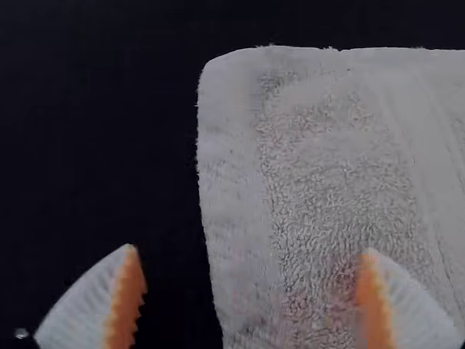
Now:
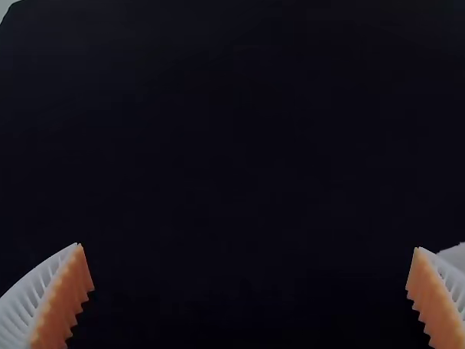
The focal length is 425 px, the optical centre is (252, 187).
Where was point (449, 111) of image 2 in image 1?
out of view
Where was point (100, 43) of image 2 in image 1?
out of view
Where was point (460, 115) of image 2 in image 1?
out of view
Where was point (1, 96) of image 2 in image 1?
out of view
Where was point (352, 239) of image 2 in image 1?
out of view
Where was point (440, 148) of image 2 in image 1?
out of view
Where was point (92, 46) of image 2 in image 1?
out of view
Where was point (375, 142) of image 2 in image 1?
out of view
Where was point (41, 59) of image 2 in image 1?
out of view
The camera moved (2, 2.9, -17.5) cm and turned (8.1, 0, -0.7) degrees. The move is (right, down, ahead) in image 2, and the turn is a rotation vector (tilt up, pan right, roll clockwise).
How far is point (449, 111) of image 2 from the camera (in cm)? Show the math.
In image 1: out of view, so can't triangulate
Estimated depth ≈ 36.2 cm
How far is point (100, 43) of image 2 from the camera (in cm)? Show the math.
In image 1: out of view, so can't triangulate
Estimated depth ≈ 42.7 cm
